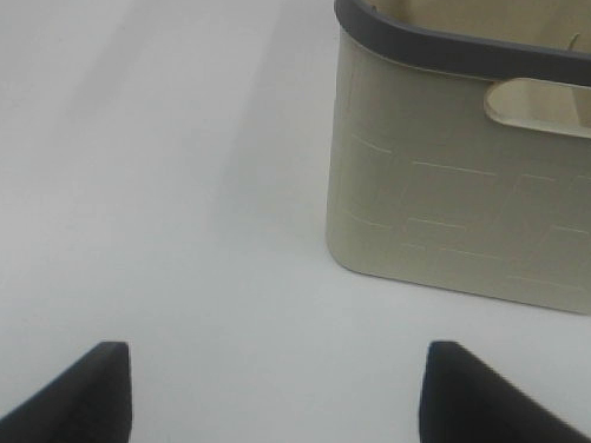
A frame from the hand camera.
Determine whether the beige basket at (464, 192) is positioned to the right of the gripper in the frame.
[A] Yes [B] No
A
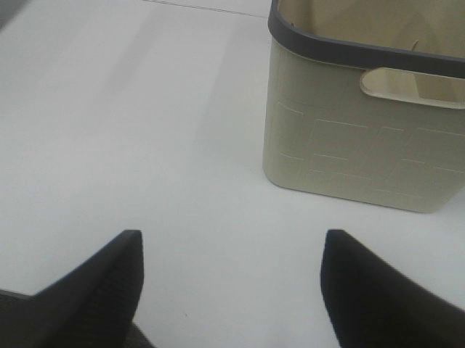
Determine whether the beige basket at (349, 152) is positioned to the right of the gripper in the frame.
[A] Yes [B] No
A
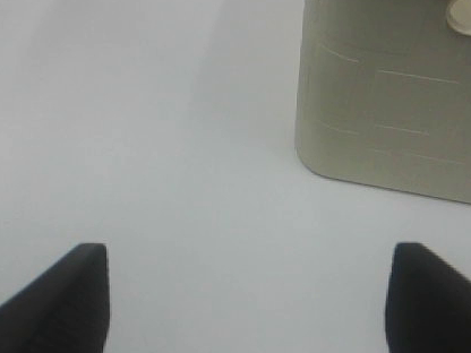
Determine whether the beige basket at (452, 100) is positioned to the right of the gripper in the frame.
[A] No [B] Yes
B
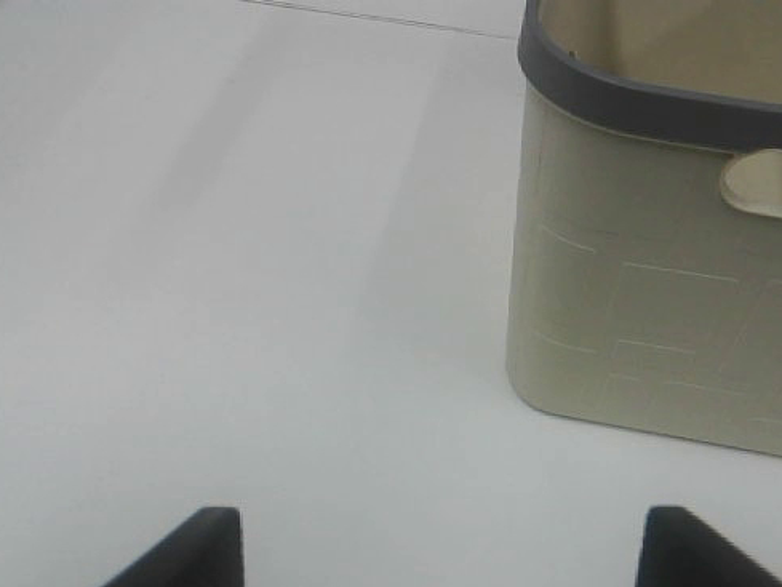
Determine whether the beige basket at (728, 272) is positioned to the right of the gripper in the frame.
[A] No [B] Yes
B
